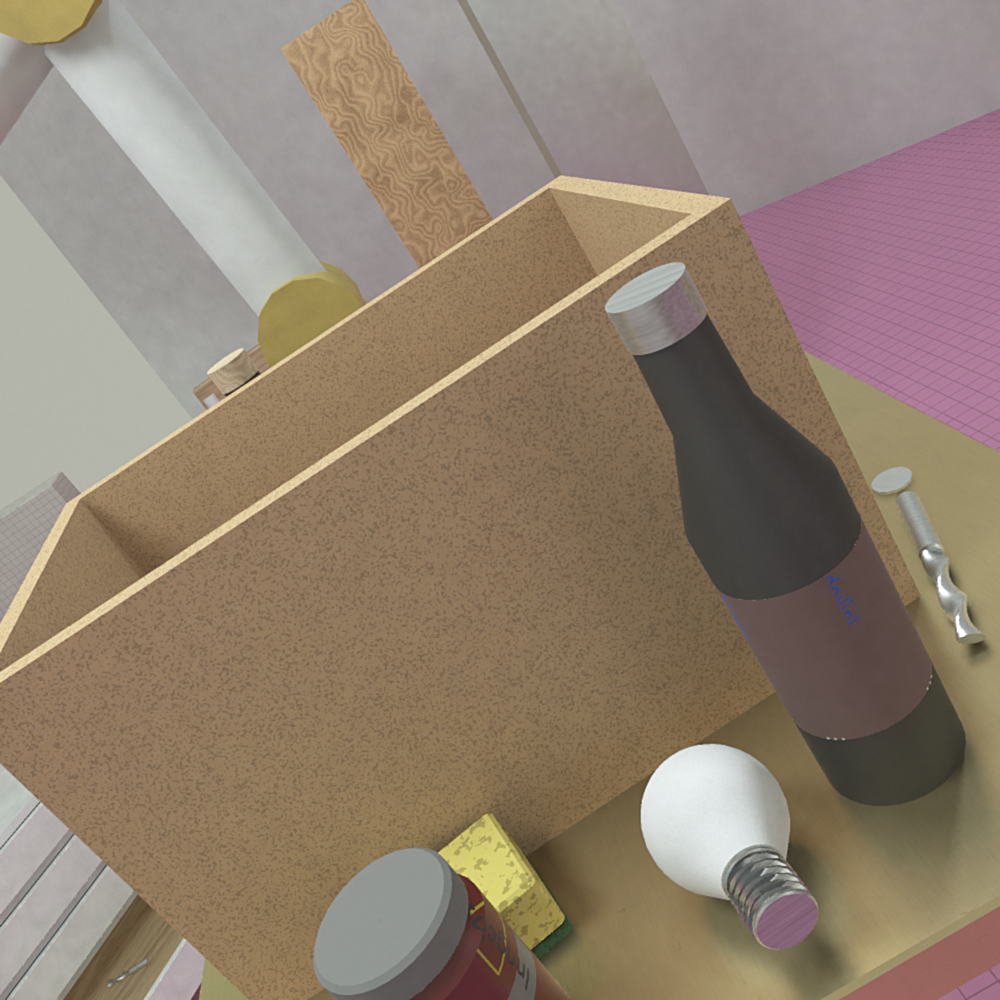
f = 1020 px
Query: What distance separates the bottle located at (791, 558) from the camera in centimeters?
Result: 36
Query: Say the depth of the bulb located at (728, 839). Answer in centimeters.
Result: 38
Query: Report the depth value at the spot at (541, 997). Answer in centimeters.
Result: 37
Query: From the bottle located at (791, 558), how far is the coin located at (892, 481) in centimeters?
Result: 26
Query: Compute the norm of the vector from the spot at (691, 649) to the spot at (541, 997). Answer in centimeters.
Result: 17
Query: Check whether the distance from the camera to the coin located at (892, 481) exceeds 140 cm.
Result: No
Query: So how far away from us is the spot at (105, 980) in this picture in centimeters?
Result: 194
